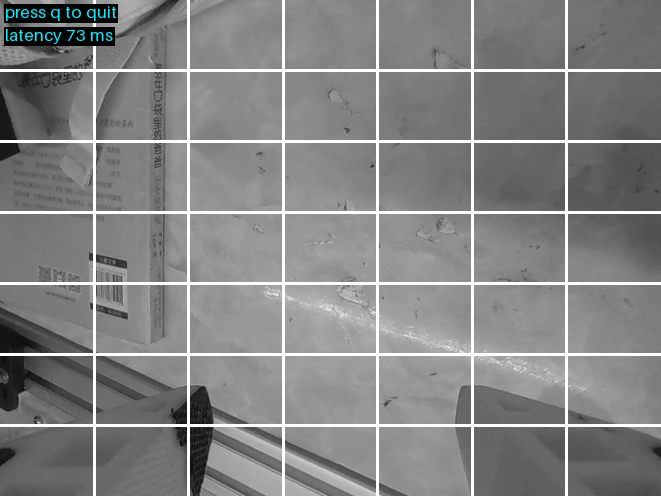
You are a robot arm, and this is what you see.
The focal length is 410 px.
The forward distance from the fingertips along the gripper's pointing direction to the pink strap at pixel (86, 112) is 0.18 meters.
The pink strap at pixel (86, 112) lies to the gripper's left.
